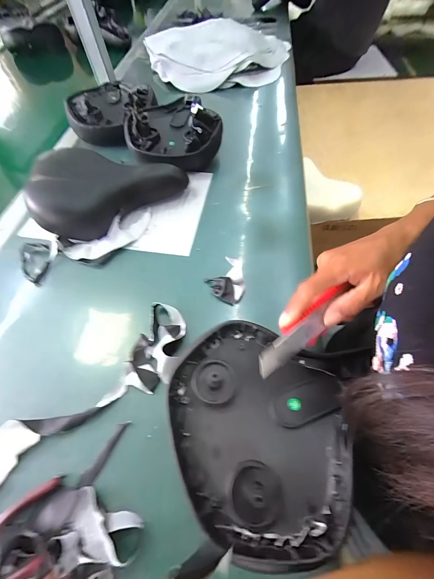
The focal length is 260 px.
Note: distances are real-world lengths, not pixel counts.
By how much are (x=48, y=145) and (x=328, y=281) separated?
1.557 metres

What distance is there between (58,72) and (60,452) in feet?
4.173

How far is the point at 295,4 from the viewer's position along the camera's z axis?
1204 mm

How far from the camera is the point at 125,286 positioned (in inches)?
15.70

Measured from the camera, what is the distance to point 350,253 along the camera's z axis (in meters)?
0.241

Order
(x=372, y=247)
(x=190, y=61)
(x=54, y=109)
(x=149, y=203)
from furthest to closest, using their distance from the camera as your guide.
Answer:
(x=54, y=109) → (x=190, y=61) → (x=149, y=203) → (x=372, y=247)

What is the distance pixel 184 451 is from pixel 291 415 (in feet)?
0.332

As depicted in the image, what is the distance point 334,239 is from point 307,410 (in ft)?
3.040

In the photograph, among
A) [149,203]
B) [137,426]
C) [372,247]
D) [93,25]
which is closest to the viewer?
[372,247]

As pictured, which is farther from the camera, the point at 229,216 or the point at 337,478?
the point at 229,216

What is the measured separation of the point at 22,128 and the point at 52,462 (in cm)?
141.3

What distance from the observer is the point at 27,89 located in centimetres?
96.4

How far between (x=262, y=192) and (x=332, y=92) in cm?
104.2

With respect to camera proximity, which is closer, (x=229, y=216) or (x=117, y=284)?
(x=117, y=284)

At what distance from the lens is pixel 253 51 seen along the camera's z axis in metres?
0.714

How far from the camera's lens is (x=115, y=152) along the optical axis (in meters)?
0.563

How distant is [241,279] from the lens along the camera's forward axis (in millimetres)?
359

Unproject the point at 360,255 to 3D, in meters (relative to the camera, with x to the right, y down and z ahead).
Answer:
(0.132, -0.031, 0.239)

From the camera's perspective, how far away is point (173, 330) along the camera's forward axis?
0.326 metres

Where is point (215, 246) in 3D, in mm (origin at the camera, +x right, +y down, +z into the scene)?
(-3, -68, 412)

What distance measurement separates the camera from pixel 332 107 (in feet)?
3.587

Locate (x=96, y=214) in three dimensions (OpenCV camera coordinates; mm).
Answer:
(-195, -121, 422)
